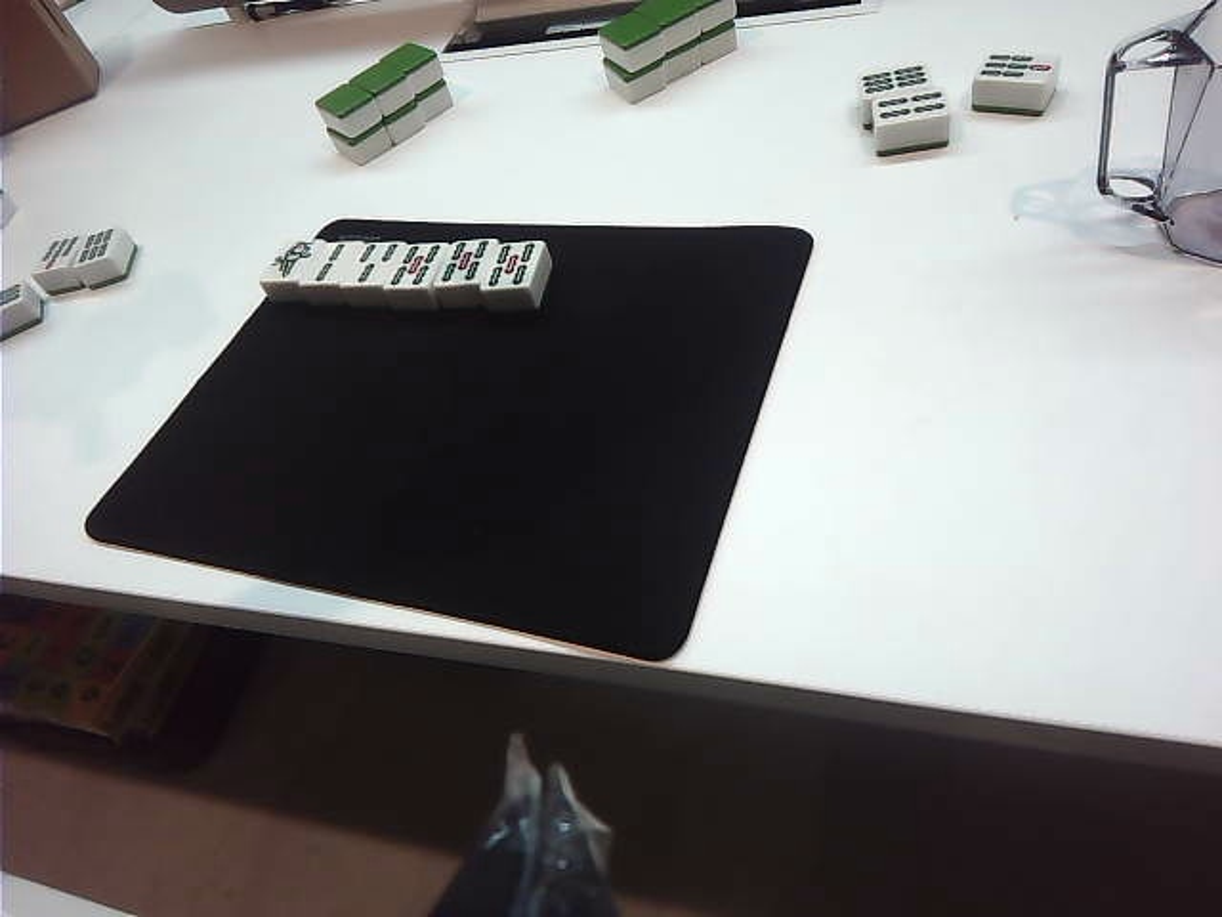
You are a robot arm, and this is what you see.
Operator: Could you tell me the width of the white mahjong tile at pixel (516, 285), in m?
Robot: 0.037
